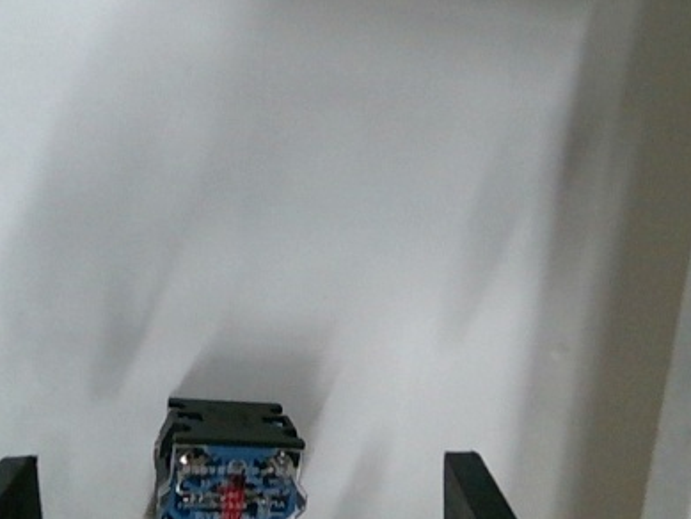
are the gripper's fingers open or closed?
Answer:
they're open, with a wide gap between them.
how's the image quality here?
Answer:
it's a bit soft and grainy, with dull, uneven lighting.
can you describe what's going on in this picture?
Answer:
a pale, mostly bare surface fills the view, with soft shadows across it and a grey-brown band along the right. near the bottom there's a black-topped object with a blue, patterned front and a bit of red, sitting between two dark gripper fingertips.
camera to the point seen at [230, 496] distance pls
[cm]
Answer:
17.1
